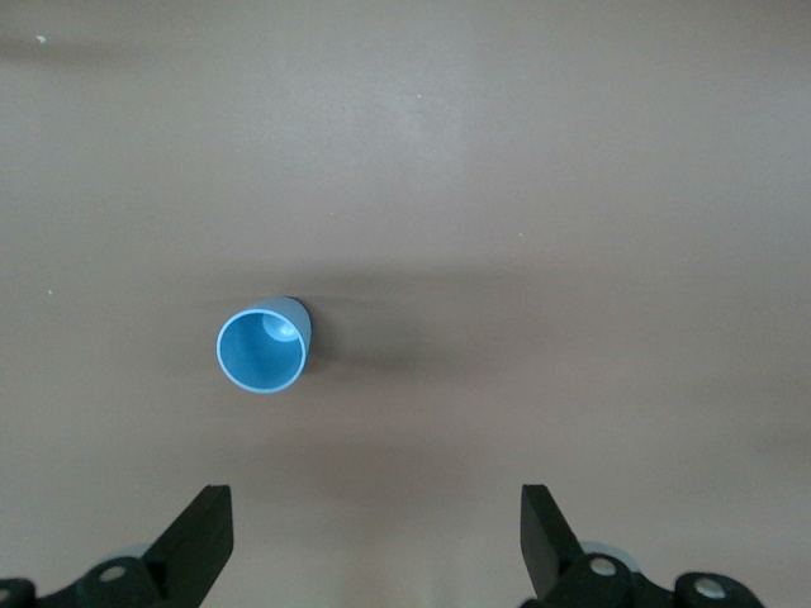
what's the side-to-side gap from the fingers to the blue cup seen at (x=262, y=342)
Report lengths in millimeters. left 148 millimeters
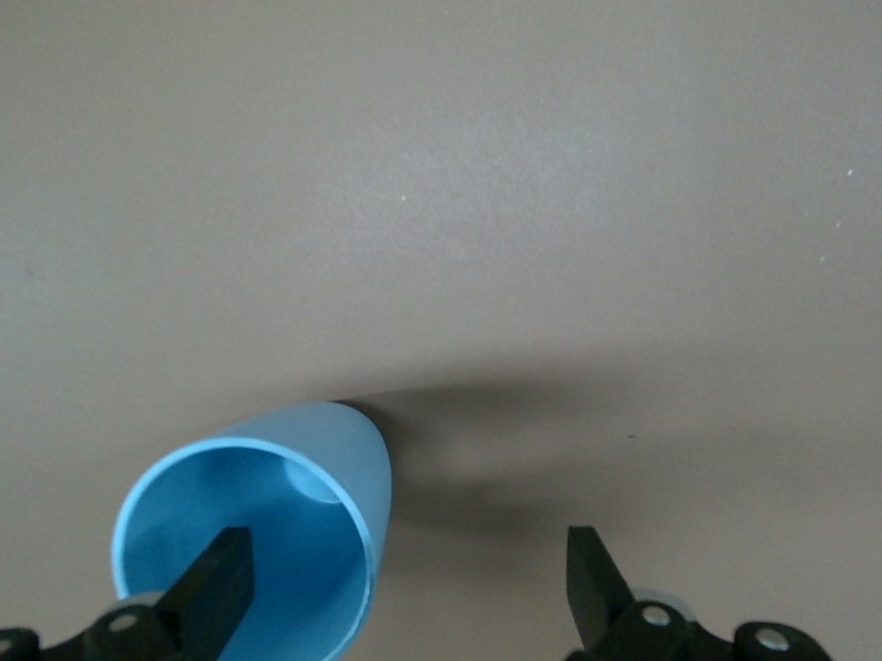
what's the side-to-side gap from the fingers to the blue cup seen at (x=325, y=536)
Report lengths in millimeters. left 39 millimeters
